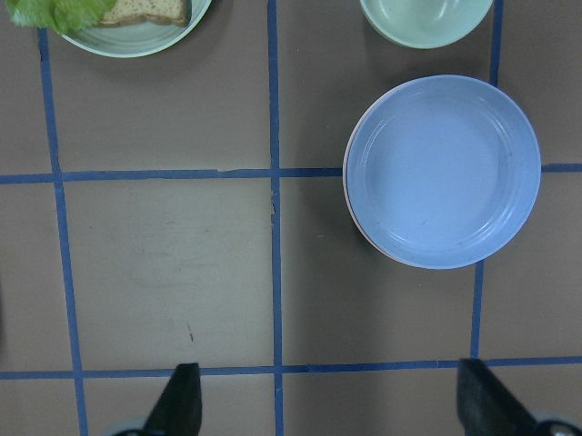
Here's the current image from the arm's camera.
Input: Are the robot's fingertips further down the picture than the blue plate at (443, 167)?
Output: yes
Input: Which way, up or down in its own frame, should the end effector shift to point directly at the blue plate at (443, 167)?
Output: up
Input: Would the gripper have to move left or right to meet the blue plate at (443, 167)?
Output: right
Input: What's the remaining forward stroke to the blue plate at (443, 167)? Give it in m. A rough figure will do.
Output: 0.32
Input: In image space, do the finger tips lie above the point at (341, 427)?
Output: yes
